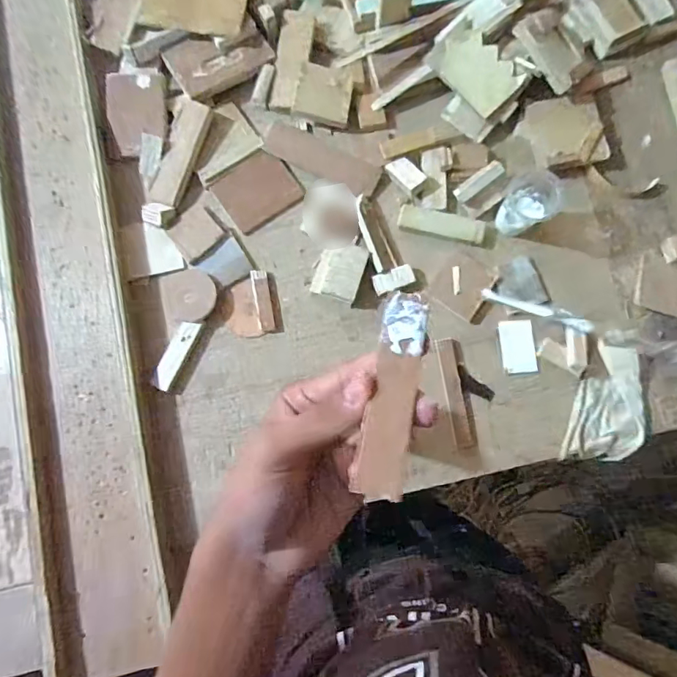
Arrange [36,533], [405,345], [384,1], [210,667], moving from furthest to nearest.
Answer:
1. [384,1]
2. [36,533]
3. [210,667]
4. [405,345]

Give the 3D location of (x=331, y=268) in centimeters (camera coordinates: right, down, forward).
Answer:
(-1.0, -9.9, 69.6)

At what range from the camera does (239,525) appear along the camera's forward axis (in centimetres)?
25.4

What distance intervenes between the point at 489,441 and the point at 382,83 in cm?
56.6

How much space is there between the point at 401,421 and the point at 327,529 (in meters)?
0.088

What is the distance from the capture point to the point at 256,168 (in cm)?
74.6

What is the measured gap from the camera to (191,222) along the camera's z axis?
71.9cm

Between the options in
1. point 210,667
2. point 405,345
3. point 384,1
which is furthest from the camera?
point 384,1

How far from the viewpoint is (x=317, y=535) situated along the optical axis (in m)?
0.267

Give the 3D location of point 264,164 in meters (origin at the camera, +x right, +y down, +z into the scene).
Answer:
(-0.112, -0.264, 0.747)

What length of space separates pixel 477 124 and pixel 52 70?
0.660 m

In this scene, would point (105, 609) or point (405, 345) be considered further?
point (105, 609)

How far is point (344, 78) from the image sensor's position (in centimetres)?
74.2

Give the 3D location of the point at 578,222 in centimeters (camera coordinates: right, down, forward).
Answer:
(36.2, -17.5, 74.4)

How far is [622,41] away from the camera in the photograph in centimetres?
77.4

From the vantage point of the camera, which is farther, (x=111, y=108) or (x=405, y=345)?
(x=111, y=108)

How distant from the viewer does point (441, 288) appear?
70.5 centimetres

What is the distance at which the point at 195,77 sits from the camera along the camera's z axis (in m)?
0.742

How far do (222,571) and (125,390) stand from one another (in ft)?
1.506

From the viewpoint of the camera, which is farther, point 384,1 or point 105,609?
point 384,1

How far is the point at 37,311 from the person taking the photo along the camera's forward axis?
682mm

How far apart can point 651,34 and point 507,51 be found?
0.277 m

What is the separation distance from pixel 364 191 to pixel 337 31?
27.8 centimetres
